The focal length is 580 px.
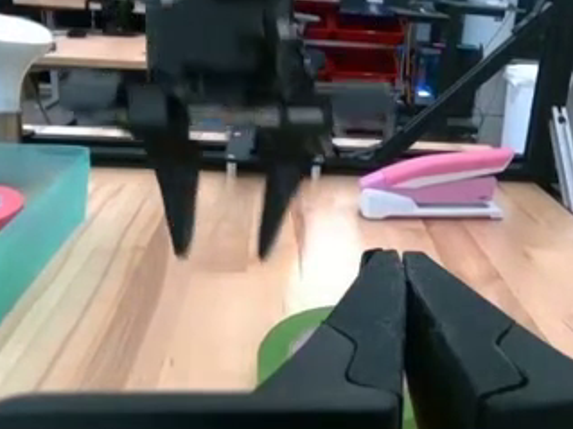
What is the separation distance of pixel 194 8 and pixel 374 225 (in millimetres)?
384

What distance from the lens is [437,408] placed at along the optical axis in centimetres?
7.8

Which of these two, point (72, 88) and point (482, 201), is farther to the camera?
point (482, 201)

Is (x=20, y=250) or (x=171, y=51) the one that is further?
(x=20, y=250)

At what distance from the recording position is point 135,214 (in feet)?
2.034

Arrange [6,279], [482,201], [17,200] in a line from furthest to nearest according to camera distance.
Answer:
[482,201], [17,200], [6,279]

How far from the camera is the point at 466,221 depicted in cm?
63.2

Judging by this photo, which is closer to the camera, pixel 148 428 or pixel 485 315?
pixel 148 428

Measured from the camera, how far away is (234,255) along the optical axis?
0.543 m

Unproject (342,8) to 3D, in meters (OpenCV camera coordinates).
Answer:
(0.339, -1.247, 3.429)

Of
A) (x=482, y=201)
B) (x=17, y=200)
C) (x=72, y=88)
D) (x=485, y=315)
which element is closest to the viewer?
(x=485, y=315)

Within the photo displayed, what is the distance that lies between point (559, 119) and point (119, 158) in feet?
1.879

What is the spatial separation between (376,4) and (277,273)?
3264mm

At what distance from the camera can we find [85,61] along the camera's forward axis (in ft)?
6.806

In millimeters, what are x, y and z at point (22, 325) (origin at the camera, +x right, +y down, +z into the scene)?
(-183, 77, 433)

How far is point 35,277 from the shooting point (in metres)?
0.494

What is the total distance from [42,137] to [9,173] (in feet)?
0.653

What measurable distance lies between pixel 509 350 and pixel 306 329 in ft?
1.109

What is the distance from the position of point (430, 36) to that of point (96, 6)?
205.2 cm

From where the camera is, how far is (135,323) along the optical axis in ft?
1.442

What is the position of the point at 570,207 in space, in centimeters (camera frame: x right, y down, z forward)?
(34.8, -0.8, 67.8)

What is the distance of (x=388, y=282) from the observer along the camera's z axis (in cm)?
9.0

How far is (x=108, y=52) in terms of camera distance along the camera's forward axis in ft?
7.177
